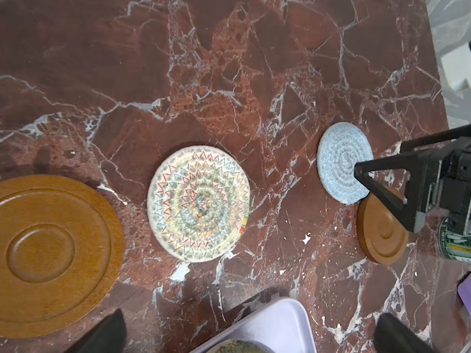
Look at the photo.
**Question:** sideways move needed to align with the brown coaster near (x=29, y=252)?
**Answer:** 161mm left, approximately.

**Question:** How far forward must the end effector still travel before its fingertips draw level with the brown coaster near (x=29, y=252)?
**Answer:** The brown coaster near (x=29, y=252): 85mm.

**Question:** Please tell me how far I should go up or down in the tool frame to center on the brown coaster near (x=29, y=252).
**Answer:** Move 41mm down.

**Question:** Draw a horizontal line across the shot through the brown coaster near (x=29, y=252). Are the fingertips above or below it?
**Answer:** In the shot, the fingertips are below the brown coaster near (x=29, y=252).

